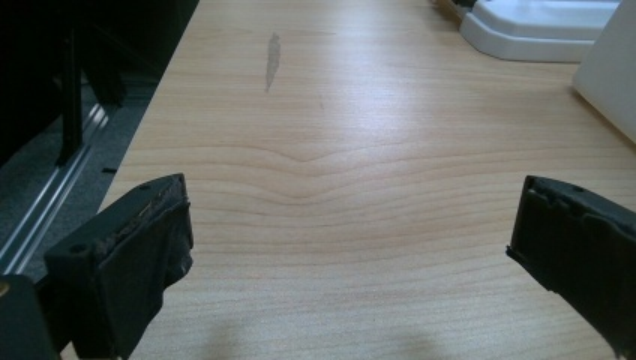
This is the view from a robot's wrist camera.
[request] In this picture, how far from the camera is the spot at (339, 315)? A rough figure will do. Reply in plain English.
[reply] The estimated depth of the spot at (339, 315) from the camera is 4 inches.
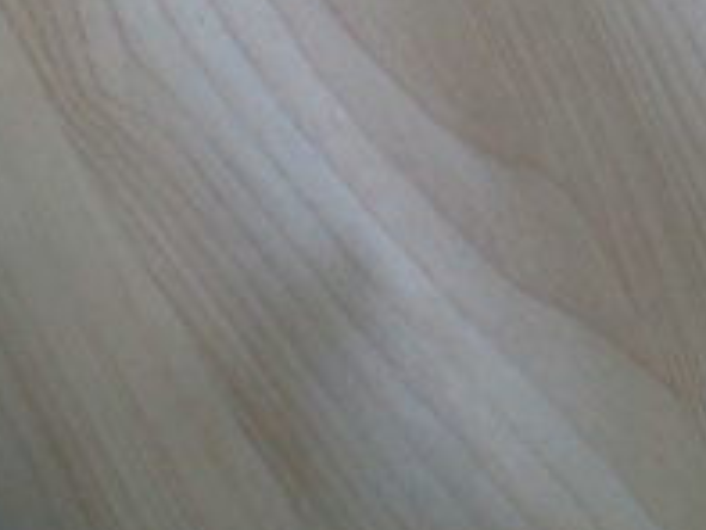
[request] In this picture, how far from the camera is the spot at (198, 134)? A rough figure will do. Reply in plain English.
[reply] The estimated depth of the spot at (198, 134) from the camera is 6 inches.
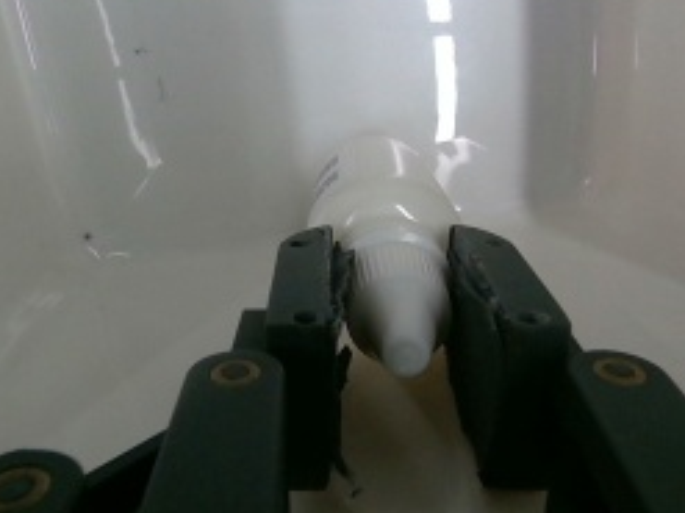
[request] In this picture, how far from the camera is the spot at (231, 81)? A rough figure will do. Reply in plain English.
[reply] The estimated depth of the spot at (231, 81) from the camera is 6 inches.
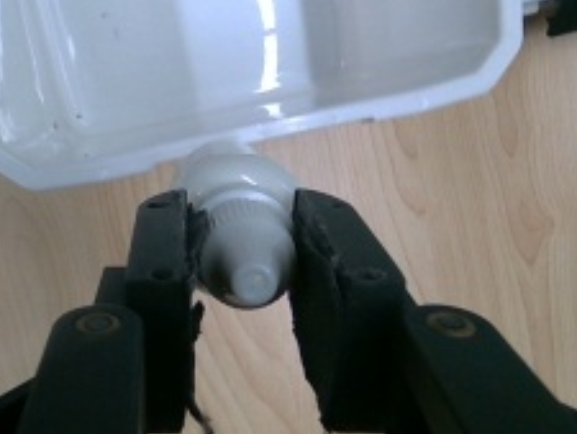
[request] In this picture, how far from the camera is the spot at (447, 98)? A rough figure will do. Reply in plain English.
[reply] The estimated depth of the spot at (447, 98) from the camera is 7 inches.
